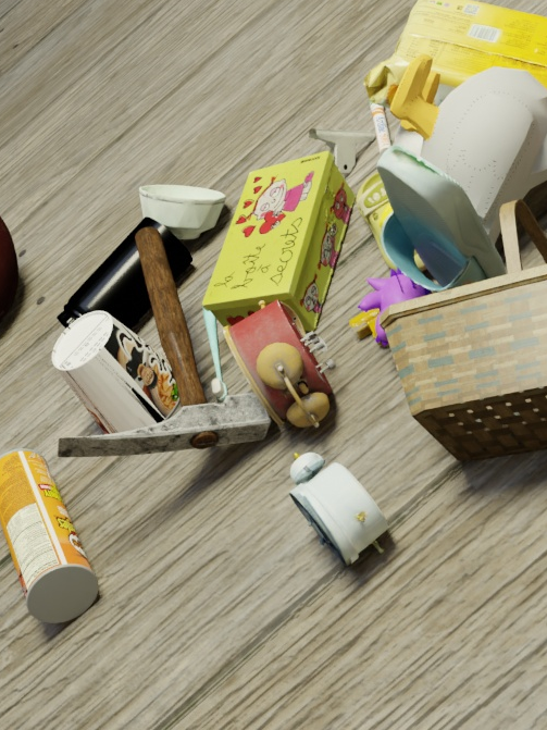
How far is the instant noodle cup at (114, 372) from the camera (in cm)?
117.0
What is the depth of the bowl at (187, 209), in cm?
134.9
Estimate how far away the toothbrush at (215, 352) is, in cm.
118.9
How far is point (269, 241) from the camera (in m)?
1.140
